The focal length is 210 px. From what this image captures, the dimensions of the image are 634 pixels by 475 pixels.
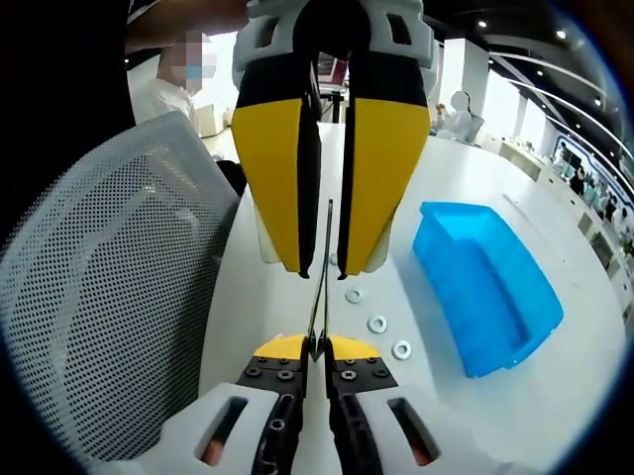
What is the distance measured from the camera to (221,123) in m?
3.375

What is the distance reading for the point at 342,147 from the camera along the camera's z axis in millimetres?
447

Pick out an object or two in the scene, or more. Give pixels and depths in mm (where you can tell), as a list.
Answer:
- tweezers (321,298)
- blue container (486,283): 173 mm
- table (515,415)

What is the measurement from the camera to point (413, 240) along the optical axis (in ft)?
0.684

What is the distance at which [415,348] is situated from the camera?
0.133m

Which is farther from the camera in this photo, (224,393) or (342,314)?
(342,314)

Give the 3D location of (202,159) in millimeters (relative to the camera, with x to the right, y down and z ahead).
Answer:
(-145, -102, 216)

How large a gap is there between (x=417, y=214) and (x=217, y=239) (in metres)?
0.262

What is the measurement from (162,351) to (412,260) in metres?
0.248

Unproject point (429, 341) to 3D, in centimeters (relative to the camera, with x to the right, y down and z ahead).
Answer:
(8.7, 8.0, 13.6)

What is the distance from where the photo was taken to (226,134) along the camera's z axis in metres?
3.324

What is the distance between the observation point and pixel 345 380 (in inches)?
2.62

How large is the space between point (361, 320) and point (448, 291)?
0.079 metres

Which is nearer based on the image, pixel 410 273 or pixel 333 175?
pixel 410 273

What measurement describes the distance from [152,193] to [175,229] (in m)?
0.045

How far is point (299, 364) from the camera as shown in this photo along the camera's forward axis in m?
0.077

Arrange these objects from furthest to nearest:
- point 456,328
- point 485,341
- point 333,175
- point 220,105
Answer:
1. point 220,105
2. point 333,175
3. point 456,328
4. point 485,341

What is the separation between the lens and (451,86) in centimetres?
252.1
